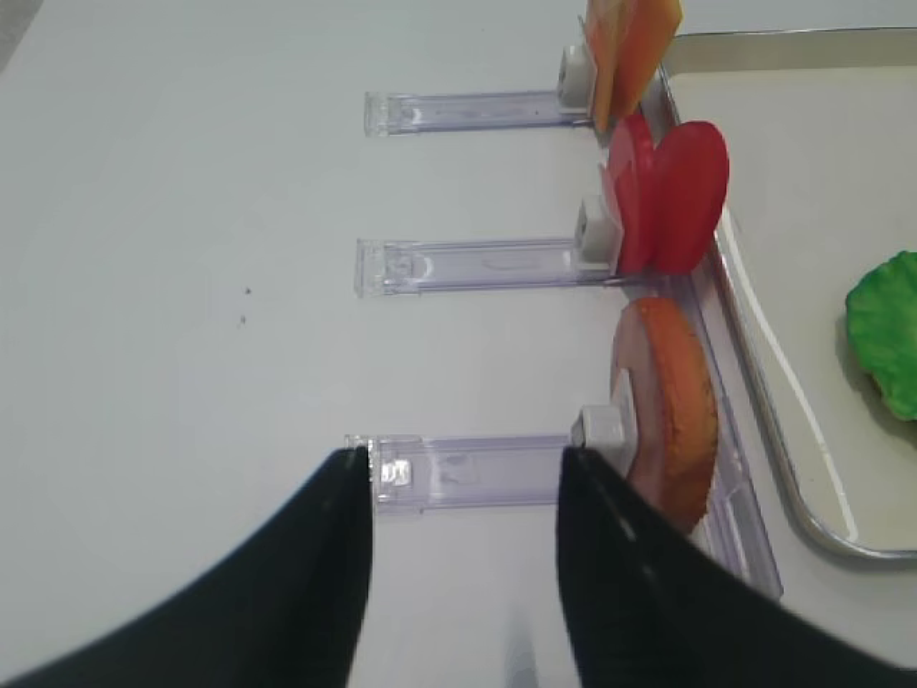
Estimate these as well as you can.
gripper line-up move for the red tomato slice at pixel <692, 158> (cm; count right and down as positive) = [11.1, -1.6]
the red tomato slice at pixel <692, 158> depth from viewpoint (cm) = 33.2
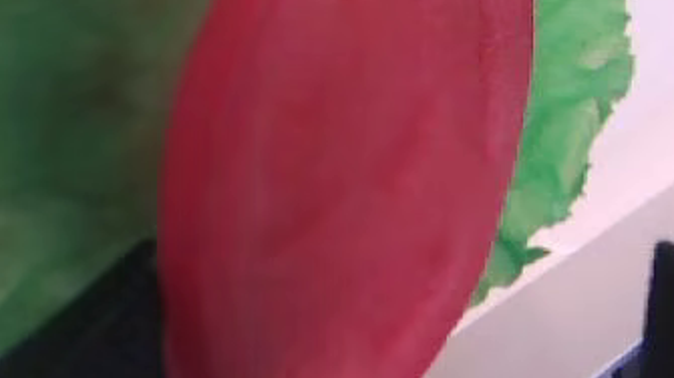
gripper line-up move for the red tomato slice (cm; count right and down as positive) = [-0.9, -2.0]
the red tomato slice depth from viewpoint (cm) = 11.5
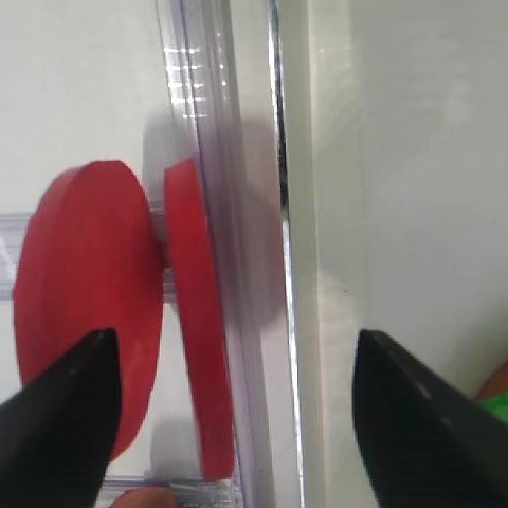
gripper line-up move for the red tomato slice at pixel <193, 264> (cm; use signs: + is right and down) = [-1.0, -2.4]
the red tomato slice at pixel <193, 264> depth from viewpoint (cm) = 11.0
